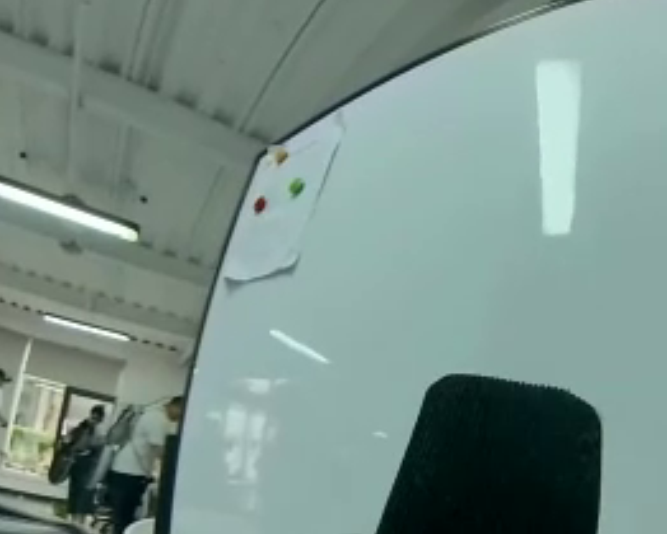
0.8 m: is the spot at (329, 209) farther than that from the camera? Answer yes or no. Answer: no
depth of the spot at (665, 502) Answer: approximately 0.142 m
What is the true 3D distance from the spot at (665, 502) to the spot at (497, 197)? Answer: approximately 0.299 m
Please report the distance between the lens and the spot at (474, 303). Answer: approximately 0.313 m
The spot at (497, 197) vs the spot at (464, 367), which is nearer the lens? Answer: the spot at (464, 367)
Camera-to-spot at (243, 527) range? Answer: approximately 0.402 m
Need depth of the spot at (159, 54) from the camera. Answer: approximately 2.069 m
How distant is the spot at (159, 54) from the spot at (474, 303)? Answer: approximately 2.369 m
